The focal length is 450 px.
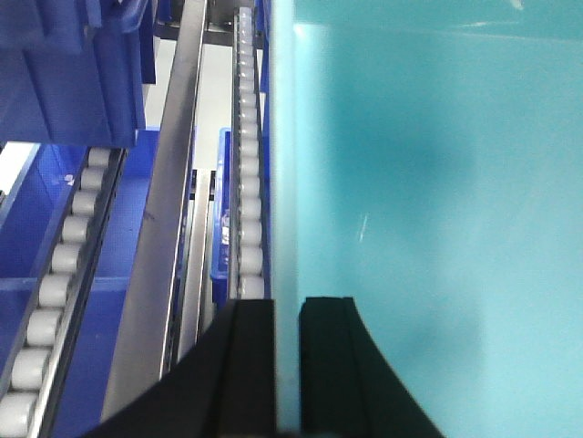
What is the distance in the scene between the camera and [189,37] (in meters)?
0.673

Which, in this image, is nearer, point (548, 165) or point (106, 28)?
point (548, 165)

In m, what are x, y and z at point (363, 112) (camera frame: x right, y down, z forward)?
(0.042, -0.043, 0.227)

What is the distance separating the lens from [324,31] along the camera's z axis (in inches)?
8.92

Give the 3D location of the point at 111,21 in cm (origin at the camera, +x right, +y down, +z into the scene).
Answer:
(-15.1, -15.9, 40.8)

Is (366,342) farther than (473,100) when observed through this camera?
No

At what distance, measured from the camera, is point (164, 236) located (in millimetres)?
429

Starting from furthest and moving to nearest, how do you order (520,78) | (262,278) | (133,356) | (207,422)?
(262,278) > (133,356) > (520,78) > (207,422)

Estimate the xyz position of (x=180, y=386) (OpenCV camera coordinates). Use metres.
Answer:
(-0.017, 0.032, 0.078)

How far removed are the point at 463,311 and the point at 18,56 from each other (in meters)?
0.439

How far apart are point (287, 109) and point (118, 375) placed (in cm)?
28.6

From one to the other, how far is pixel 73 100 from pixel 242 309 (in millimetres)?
448

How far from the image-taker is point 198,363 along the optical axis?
0.086m

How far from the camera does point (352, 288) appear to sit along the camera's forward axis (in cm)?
22.0

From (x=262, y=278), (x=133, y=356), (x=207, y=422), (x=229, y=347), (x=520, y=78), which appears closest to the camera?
(x=207, y=422)

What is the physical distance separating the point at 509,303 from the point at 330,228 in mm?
94

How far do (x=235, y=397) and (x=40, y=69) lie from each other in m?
0.464

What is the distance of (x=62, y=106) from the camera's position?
48.3 cm

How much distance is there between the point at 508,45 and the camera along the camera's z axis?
20.8cm

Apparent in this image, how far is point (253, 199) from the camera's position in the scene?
50.8cm

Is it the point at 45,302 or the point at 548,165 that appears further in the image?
the point at 45,302

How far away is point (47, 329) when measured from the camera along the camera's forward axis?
374 millimetres

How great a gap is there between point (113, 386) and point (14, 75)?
0.314 metres
